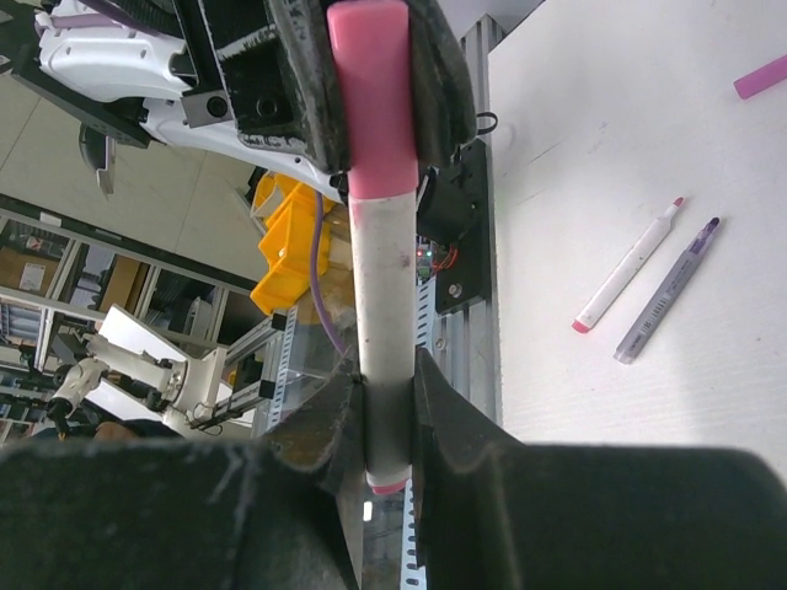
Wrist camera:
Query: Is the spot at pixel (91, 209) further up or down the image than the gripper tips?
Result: In the image, the spot at pixel (91, 209) appears further up.
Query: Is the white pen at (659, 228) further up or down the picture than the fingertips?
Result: The white pen at (659, 228) is further up in the picture.
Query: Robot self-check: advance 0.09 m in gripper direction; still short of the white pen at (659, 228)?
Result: Yes.
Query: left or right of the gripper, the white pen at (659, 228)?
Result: Hmm, right.
